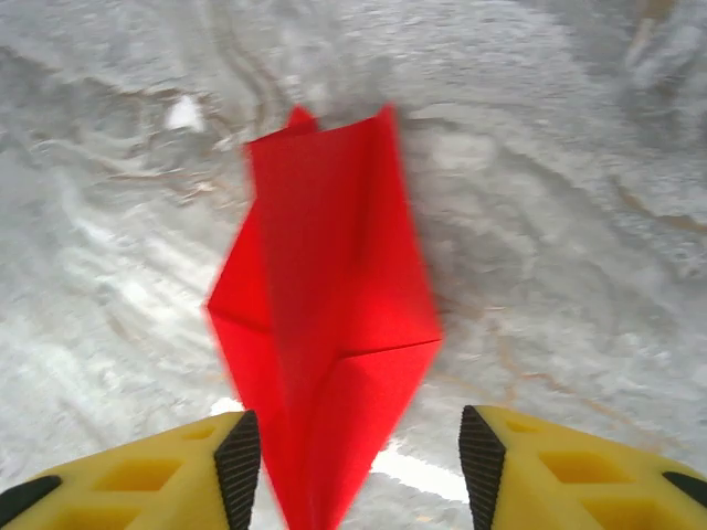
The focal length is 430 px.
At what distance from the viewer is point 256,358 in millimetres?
172

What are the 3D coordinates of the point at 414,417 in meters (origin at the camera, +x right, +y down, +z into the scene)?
(0.025, 0.063, 0.178)

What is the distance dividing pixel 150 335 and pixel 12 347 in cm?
9.7

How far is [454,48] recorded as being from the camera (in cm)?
17.2

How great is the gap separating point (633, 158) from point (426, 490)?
0.151 m

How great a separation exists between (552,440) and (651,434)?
0.113 meters

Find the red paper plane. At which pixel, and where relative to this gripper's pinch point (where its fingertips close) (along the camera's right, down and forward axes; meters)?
(326, 331), offset (-0.012, -0.010, 0.073)

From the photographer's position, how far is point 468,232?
0.562 feet

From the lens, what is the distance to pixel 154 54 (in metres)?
0.214

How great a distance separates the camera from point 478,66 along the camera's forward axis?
0.170 metres

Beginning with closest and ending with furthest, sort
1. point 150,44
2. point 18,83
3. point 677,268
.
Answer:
point 677,268, point 150,44, point 18,83

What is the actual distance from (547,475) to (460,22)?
16.9 cm

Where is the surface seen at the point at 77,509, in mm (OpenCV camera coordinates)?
(-37, 33, 58)

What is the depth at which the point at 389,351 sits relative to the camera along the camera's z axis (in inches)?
6.93

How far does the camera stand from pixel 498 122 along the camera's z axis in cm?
16.8

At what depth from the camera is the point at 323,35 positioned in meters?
0.188

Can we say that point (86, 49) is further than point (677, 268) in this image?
Yes
